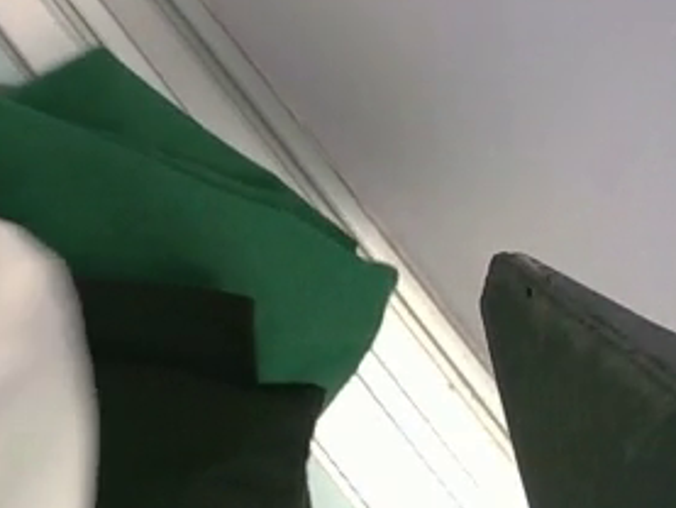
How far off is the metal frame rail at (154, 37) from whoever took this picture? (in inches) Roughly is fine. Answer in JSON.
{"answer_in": 15}

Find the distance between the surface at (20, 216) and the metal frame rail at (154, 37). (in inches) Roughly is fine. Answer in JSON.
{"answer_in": 5}

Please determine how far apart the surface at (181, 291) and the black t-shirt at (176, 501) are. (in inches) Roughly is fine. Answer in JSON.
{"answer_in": 2}

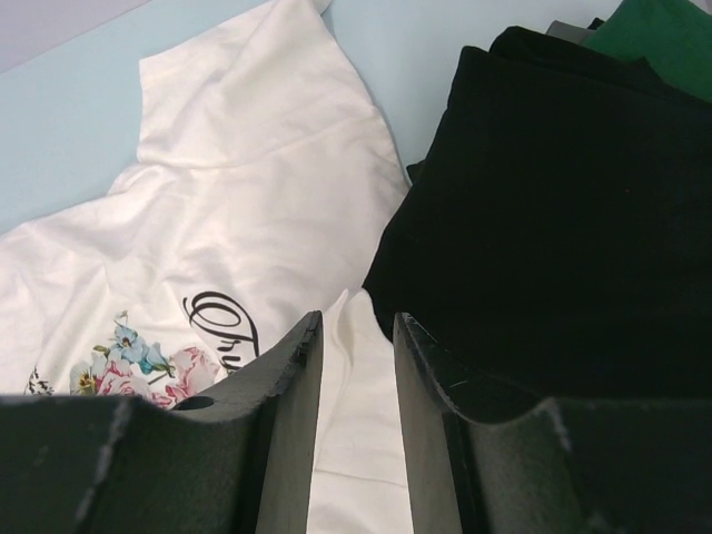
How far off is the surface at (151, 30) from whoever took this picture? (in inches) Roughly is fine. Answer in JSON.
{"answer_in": 16}

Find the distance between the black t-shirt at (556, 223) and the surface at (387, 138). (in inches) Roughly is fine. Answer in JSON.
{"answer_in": 7}

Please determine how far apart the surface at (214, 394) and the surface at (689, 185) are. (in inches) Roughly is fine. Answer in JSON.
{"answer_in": 8}

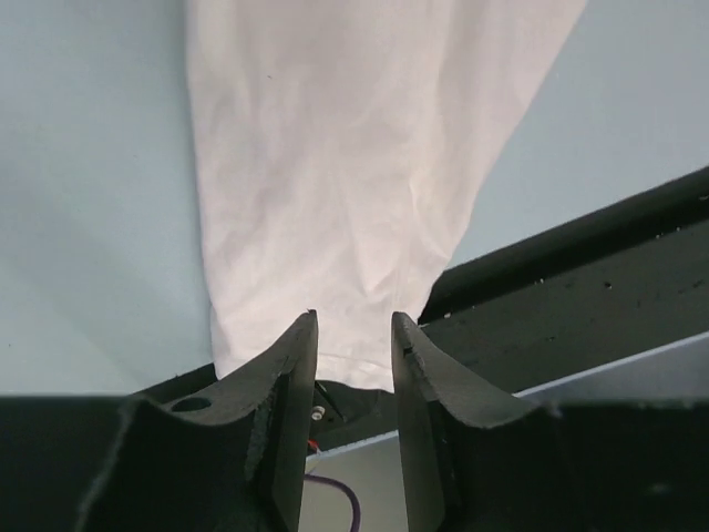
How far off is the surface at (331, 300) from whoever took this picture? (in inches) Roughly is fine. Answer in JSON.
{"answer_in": 13}

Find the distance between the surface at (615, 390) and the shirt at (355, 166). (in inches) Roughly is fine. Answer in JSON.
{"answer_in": 14}

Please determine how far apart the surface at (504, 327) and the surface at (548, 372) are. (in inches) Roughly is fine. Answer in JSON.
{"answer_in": 3}

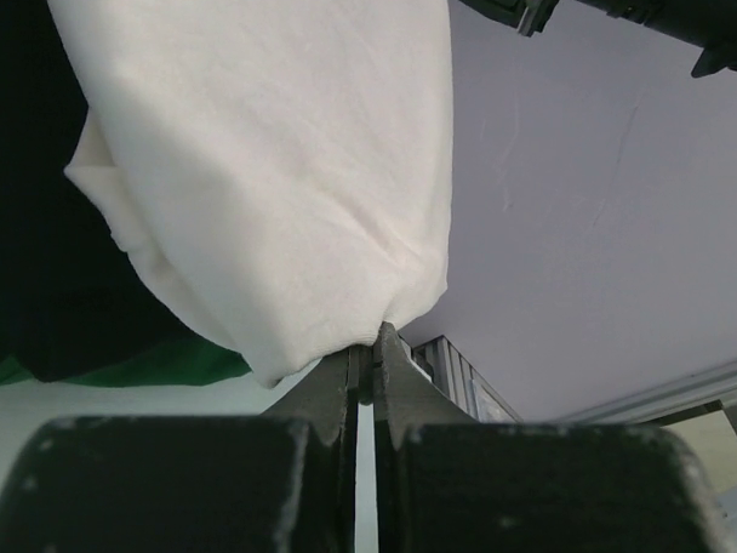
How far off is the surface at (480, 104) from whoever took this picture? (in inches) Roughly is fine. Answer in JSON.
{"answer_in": 17}

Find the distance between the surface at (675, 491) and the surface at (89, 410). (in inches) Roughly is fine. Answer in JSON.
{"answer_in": 9}

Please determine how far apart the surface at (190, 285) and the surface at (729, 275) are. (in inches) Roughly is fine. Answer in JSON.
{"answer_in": 26}

